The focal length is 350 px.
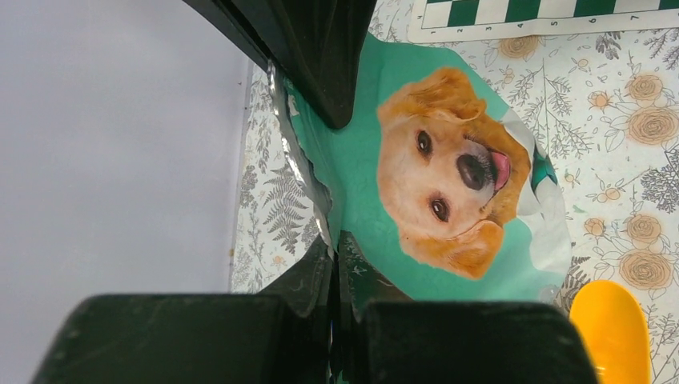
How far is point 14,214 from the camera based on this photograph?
1.306 ft

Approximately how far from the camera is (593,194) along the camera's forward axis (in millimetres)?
369

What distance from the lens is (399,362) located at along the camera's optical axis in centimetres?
3.0

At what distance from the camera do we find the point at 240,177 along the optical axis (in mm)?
660

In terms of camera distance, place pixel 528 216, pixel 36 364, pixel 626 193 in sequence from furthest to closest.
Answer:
pixel 36 364
pixel 626 193
pixel 528 216

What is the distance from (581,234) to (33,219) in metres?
0.637

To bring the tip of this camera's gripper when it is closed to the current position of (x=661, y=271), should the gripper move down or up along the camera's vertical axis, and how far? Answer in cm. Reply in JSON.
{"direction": "down", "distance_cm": 5.6}

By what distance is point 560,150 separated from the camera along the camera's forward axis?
39.0 centimetres

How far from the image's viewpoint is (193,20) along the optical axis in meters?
0.598

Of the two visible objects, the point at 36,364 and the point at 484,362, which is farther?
the point at 36,364

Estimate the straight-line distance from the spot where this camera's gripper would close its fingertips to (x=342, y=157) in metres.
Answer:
0.036

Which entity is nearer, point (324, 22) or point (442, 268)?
point (324, 22)

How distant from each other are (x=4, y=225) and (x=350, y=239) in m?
0.468

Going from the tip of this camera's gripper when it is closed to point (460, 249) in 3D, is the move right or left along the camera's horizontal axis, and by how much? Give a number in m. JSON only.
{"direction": "right", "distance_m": 0.066}

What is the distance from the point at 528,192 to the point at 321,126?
6.08 inches

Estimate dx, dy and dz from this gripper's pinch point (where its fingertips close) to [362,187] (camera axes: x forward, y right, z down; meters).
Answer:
(0.010, 0.012, -0.022)

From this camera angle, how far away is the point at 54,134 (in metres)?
0.430

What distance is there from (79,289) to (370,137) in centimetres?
48.8

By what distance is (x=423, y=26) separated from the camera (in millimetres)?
494

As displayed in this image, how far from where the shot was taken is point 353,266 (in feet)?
0.333

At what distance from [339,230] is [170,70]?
553 mm

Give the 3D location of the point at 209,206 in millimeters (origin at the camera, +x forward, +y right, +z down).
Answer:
(630, -242, 20)

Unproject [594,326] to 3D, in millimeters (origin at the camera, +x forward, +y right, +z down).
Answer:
(332, 247, 128)

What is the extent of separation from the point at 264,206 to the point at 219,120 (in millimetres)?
190

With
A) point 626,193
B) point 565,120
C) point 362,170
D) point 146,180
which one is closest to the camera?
point 362,170

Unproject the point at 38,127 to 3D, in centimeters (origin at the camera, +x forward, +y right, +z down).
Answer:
(41.6, -37.0, -8.3)
